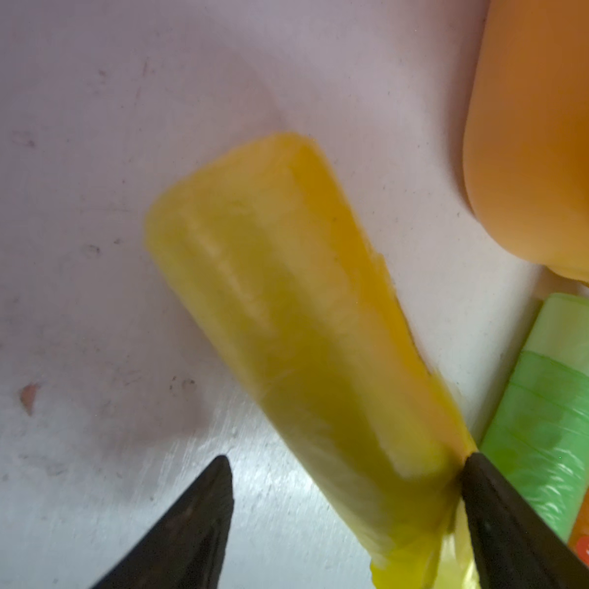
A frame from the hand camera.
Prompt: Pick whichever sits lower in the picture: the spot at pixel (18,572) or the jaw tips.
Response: The spot at pixel (18,572).

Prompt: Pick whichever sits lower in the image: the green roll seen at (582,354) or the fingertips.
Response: The fingertips.

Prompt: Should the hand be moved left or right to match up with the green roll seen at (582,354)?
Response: right

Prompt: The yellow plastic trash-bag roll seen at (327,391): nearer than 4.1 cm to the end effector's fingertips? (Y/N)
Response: Y.

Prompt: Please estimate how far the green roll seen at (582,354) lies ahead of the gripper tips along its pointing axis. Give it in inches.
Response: 1.8

